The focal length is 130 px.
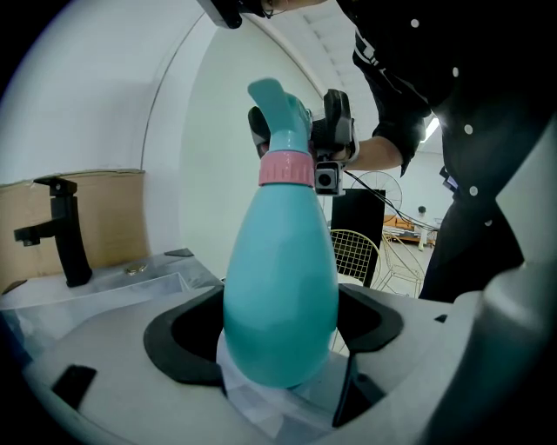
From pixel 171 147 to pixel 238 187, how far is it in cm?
42.1

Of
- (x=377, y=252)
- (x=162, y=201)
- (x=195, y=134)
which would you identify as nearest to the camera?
(x=162, y=201)

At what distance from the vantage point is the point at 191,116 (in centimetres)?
41.2

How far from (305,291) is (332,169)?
6.36 inches

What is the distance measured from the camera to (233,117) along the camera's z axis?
0.570 metres

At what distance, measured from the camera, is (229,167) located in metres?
0.611

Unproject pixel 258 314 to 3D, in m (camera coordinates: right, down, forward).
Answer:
(-0.011, 0.050, 0.061)

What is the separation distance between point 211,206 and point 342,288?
0.619 meters

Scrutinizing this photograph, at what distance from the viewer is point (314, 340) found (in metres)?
0.061

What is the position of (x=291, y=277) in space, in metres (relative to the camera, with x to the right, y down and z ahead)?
(0.006, 0.029, 0.063)

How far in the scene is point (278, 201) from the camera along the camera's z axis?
0.074 meters

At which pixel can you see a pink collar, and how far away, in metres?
[287,168], 0.075 metres

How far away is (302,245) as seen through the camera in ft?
0.224

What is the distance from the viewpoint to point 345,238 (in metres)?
0.928

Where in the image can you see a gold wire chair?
(357, 252)

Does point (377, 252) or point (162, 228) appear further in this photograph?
point (377, 252)

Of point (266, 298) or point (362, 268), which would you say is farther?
point (362, 268)

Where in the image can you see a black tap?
[65,230]

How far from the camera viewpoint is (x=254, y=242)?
70mm

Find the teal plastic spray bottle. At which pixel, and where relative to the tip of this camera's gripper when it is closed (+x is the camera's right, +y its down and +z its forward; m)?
[284, 286], offset (-0.006, -0.020, -0.048)

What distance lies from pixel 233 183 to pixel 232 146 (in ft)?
0.651
